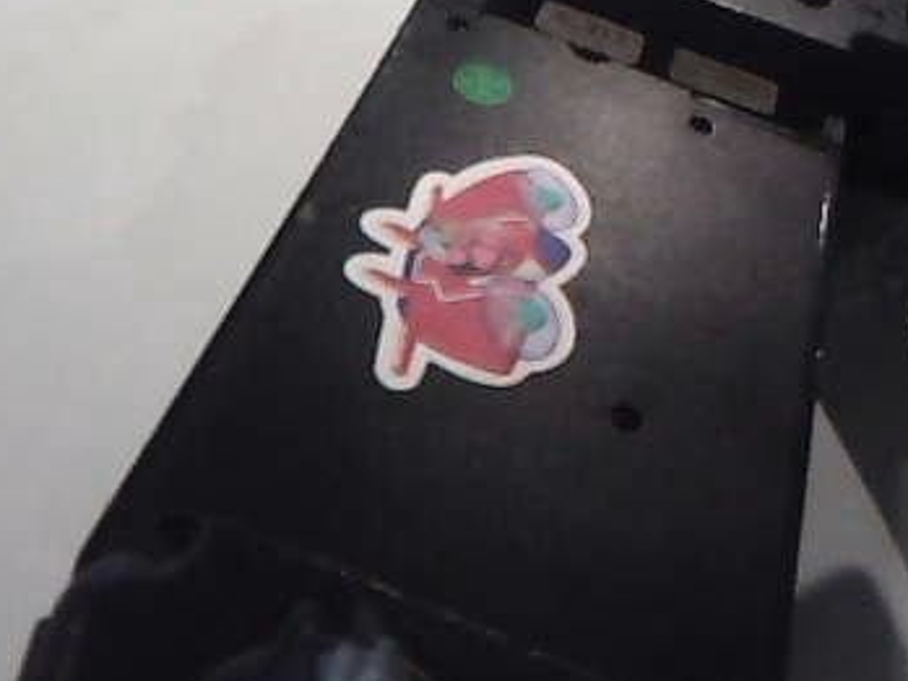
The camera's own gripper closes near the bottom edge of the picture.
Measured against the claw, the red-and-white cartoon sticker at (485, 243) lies right.
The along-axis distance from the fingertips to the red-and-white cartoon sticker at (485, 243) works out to 8.2 centimetres.
